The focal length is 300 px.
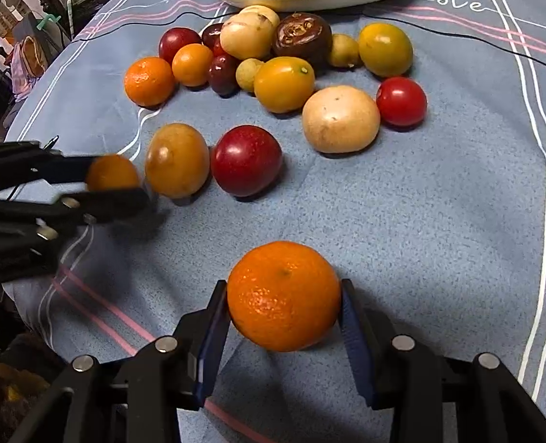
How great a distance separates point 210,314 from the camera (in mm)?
93

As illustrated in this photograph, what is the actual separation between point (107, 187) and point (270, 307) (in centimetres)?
12.6

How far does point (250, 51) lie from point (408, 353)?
0.672 ft

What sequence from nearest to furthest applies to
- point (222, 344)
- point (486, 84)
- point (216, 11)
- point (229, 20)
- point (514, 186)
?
point (222, 344) → point (514, 186) → point (486, 84) → point (229, 20) → point (216, 11)

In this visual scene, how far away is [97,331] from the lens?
160mm

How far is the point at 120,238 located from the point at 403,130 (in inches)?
7.76

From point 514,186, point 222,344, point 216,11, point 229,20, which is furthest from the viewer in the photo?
point 216,11

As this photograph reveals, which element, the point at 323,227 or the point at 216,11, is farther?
the point at 216,11

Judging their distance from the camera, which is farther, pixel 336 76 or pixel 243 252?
pixel 336 76

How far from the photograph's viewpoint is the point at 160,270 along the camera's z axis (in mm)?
169

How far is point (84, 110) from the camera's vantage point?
277 millimetres

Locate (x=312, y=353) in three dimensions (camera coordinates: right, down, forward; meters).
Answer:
(0.018, 0.064, 0.131)

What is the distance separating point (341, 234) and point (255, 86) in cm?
10.9

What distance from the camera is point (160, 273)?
16.8 cm

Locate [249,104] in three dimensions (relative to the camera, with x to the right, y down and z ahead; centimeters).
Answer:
(-1.8, -8.4, 20.2)

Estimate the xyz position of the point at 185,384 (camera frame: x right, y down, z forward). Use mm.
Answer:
(-23, 42, 65)

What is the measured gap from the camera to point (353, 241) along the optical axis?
14.6cm

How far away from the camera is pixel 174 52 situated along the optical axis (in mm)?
224

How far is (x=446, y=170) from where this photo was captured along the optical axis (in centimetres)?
14.3

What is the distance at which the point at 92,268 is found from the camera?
0.180m

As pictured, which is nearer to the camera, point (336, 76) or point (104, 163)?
point (104, 163)

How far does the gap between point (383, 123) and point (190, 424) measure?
0.208 m

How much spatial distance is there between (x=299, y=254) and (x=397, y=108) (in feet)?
0.346
